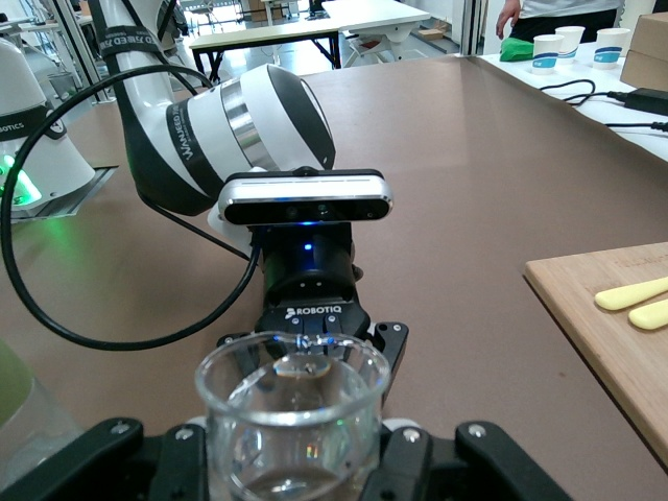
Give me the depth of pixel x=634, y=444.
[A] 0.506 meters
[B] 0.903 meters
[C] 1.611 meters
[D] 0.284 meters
D
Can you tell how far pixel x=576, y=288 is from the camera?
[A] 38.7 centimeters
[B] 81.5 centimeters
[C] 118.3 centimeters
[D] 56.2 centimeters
A
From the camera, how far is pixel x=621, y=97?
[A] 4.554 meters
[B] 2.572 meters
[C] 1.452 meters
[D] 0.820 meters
D
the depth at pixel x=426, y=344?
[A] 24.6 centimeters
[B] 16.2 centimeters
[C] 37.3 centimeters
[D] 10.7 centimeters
C
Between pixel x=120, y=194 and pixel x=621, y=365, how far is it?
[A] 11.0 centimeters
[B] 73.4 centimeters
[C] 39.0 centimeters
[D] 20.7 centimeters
B
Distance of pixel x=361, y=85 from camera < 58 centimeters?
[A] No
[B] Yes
A
